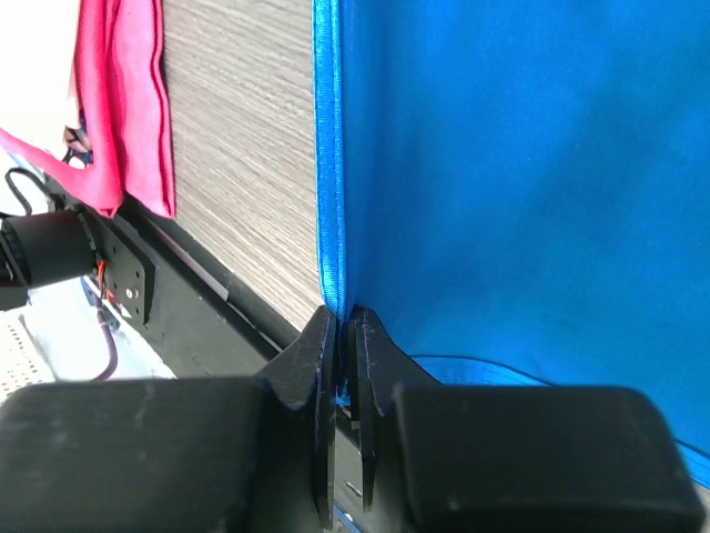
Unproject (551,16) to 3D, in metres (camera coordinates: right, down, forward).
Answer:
(0.064, -0.082, 0.140)

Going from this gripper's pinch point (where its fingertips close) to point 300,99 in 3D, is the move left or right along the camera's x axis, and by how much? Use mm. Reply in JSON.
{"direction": "left", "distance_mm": 24}

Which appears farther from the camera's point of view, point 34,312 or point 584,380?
point 34,312

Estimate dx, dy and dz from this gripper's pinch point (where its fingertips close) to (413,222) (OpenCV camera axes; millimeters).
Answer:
(27, -36, 35)

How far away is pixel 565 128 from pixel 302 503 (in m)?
0.14

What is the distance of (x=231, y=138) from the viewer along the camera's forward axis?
0.812ft

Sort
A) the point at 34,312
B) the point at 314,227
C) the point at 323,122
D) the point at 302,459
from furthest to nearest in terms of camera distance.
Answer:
the point at 34,312
the point at 314,227
the point at 323,122
the point at 302,459

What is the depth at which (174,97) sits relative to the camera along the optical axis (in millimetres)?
272

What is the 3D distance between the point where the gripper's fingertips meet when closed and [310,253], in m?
0.09

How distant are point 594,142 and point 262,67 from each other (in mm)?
157

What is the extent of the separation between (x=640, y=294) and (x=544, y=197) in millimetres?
47

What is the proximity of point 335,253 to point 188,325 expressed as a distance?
0.25m

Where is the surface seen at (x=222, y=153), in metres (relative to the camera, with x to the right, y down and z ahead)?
(-0.080, -0.066, 0.257)

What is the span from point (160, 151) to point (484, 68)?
22.5cm

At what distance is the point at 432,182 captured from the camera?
0.573ft

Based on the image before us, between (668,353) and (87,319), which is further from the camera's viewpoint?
(87,319)

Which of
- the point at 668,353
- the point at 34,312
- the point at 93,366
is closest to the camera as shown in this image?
the point at 668,353

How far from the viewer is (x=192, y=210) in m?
0.29

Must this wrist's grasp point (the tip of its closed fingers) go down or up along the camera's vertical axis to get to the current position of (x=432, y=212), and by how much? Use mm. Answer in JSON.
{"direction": "up", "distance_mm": 40}

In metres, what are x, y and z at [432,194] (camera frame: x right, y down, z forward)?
(0.031, -0.029, 0.176)

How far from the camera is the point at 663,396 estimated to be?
0.15 m

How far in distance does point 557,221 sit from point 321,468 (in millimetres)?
120

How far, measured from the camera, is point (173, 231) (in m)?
0.33

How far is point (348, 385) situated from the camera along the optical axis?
0.12 metres

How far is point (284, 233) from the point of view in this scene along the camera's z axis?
24.0 centimetres

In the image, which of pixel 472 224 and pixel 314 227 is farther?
pixel 314 227

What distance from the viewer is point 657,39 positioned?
0.414ft
